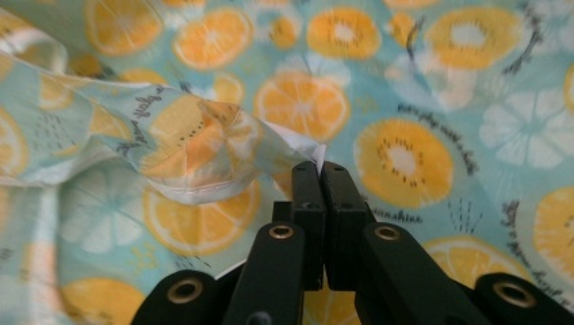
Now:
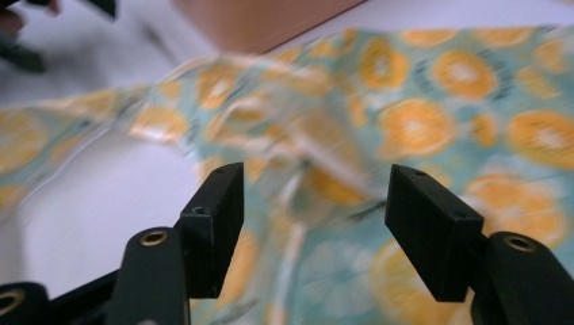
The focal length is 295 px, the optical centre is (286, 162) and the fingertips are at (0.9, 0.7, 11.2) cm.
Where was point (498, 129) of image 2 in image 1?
[300, 29]
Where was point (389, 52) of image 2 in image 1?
out of view
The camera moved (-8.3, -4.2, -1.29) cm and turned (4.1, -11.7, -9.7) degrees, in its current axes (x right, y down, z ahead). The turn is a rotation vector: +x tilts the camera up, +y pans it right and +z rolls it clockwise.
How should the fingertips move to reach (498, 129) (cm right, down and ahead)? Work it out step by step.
Match in image 1: (300, 29)
Lens distortion: small
Without the rotation = (300, 29) rotated by (-4.1, 11.7, 9.7) degrees = (381, 58)
Parallax in x = 381 - 498 = -117 px
Pixels from centre = 381 - 286 = 95 px
Depth = (focal length * move right - pixels from centre * move ahead) / parallax = (295 * (-8.3) - 95 * (-1.29)) / (-117) = (-2448.5 - (-122.55)) / (-117) = -2325.95 / (-117) = 19.9 cm
Right of the camera ~ 14.5 cm
Down from the camera ~ -2.2 cm
Offset = (right, down, depth) - fingertips = (14.5, -2.2, 19.9) - (0.9, 0.7, 11.2) = (13.6, -2.9, 8.7) cm
Would closing now pinch that exact spot? no
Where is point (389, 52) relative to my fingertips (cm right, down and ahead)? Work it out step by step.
Match in image 1: out of view, so can't triangulate
Depth by eye ~ 24.4 cm
Right of the camera = (x - centre x) * depth / focal length = (389 - 286) * 24.4 / 295 = 8.5 cm
Down from the camera = (y - centre y) * depth / focal length = (52 - 162) * 24.4 / 295 = -9.1 cm
Offset = (right, down, depth) - fingertips = (8.5, -9.1, 24.4) - (0.9, 0.7, 11.2) = (7.6, -9.8, 13.2) cm
Would closing now pinch that exact spot? no
